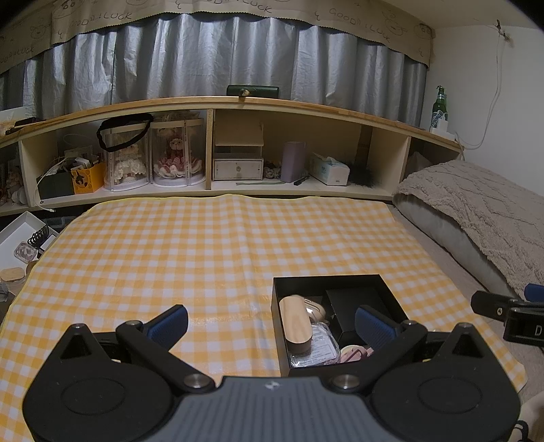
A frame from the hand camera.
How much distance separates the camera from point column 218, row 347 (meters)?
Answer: 0.353 meters or so.
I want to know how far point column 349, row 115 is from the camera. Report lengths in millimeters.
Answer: Point column 349, row 115 sits about 712 millimeters away.
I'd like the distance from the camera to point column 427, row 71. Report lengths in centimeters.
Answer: Close to 100.2 centimeters.
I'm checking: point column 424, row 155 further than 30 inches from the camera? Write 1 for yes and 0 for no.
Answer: 1
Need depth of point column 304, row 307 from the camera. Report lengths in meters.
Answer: Maybe 0.360 meters.
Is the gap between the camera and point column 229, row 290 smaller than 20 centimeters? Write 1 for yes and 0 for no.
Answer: 0
